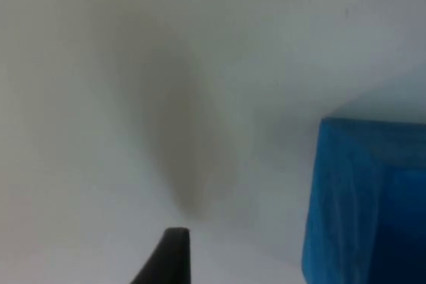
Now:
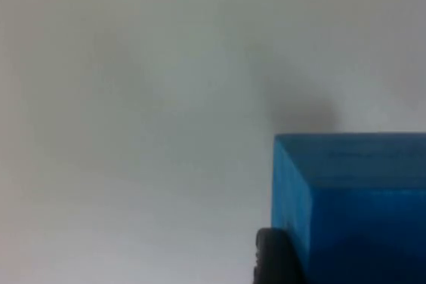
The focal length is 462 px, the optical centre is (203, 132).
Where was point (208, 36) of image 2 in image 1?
[197, 15]
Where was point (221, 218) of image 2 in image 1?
[229, 248]
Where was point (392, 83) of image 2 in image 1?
out of view
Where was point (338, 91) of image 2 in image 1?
[375, 77]
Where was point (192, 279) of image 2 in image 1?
out of view
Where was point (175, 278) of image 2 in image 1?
out of view
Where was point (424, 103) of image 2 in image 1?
out of view
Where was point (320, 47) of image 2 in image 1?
[349, 20]
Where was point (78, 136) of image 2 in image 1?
[36, 156]
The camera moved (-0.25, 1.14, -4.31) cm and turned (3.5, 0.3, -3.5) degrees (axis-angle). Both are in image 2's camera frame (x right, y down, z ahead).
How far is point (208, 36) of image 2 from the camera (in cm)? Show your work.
In image 1: (197, 15)
Lens distortion: small
Corrected for the turn = (197, 15) rotated by (-3.5, -0.3, 3.5) degrees = (201, 44)
Shift in y = 44 - 36 = 8 px, too small to triangulate
Depth: about 17.5 cm
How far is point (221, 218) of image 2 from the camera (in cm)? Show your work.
In image 1: (229, 248)
Lens distortion: small
Corrected for the turn = (229, 248) rotated by (-3.5, -0.3, 3.5) degrees = (219, 280)
Shift in y = 280 - 218 = 62 px
Pixels from centre = 280 - 132 = 148 px
Depth = (focal length * move down - pixels from centre * move ahead) / shift = (462 * 1.14 - 148 * (-4.31)) / 62 = (526.68 - (-637.88)) / 62 = 1164.56 / 62 = 18.8 cm
